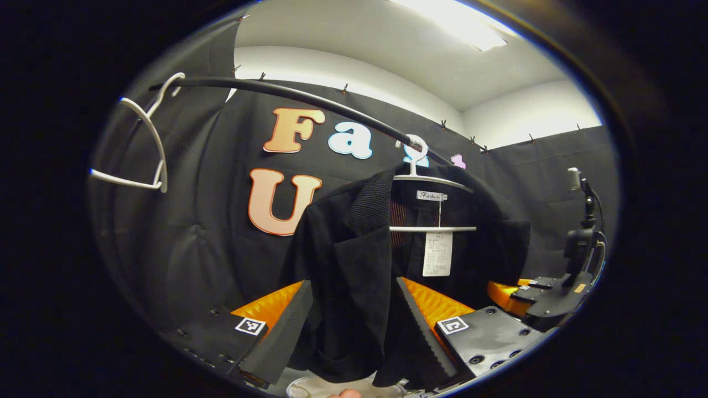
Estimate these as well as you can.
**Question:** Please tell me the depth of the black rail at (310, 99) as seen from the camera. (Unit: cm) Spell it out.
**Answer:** twenty-three centimetres

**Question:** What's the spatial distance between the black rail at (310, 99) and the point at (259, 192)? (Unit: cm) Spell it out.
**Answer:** sixty-four centimetres

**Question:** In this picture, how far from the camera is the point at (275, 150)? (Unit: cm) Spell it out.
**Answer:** seventy-eight centimetres

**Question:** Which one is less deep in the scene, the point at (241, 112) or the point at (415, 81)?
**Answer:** the point at (241, 112)

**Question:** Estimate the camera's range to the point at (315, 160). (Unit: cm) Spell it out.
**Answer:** eighty-three centimetres

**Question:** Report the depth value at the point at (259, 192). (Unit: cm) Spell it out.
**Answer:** seventy-four centimetres

